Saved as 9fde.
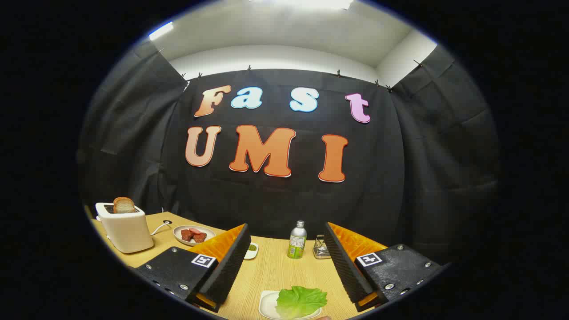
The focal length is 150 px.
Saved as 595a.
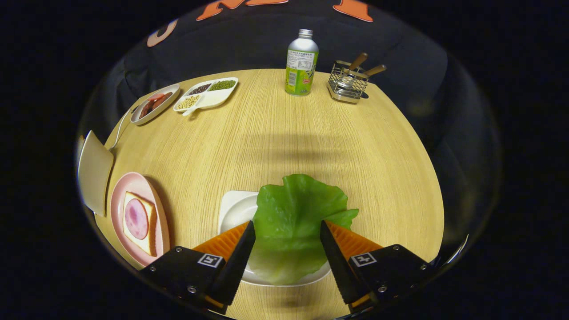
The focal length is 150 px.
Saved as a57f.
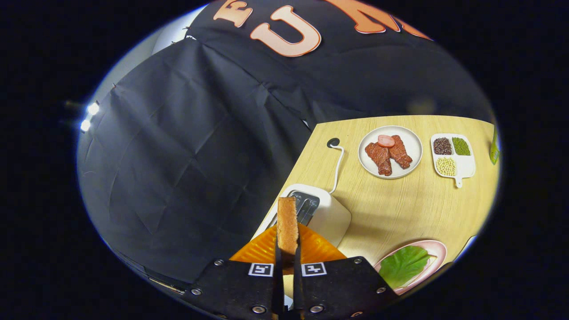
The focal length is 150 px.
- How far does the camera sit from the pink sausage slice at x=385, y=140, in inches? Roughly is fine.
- 14 in
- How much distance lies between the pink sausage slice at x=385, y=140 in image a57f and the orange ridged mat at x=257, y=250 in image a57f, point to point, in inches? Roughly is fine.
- 17 in
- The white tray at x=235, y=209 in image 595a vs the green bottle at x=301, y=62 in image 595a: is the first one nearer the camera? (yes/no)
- Yes
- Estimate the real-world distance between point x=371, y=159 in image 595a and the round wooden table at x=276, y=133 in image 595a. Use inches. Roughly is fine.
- 7 in
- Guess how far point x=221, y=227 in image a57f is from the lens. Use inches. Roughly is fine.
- 27 in
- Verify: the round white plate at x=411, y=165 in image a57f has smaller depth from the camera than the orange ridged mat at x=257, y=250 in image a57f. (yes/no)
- No
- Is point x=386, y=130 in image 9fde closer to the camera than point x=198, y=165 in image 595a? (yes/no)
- No
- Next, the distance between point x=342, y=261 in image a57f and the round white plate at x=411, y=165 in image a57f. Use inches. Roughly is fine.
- 14 in
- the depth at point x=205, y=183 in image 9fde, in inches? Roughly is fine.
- 33 in
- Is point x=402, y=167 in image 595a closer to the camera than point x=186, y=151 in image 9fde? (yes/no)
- Yes
